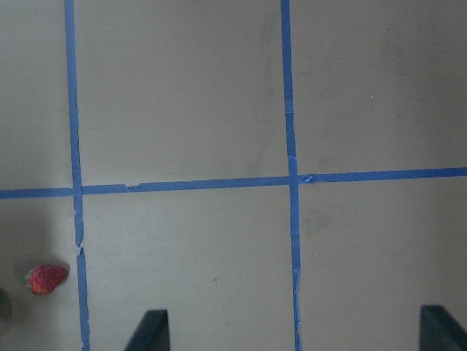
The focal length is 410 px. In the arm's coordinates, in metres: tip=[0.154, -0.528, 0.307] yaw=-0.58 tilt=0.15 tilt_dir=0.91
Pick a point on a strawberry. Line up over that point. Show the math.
Strawberry: at (44, 277)
Going straight down, the gripper lands at: (271, 233)
Gap right in the image ≈ -0.244 m
Gap up in the image ≈ -0.040 m
Image right, in the arm's axes = (cos(yaw), sin(yaw)) = (cos(-0.58), sin(-0.58)) = (0.836, -0.548)
Image up, in the arm's axes = (-sin(yaw), cos(yaw)) = (0.548, 0.836)
Move = gap right * image right + gap up * image up = -0.244 * (0.836, -0.548) + (-0.040) * (0.548, 0.836) = (-0.226, 0.100) m
Goal = tip + move = (0.154, -0.528) + (-0.226, 0.100) = (-0.072, -0.428) m
Distance to move = sqrt((-0.226)^2 + 0.100^2) = 0.247 m
Lined up already (within 0.02 m)? 0.247 >= 0.02, so no
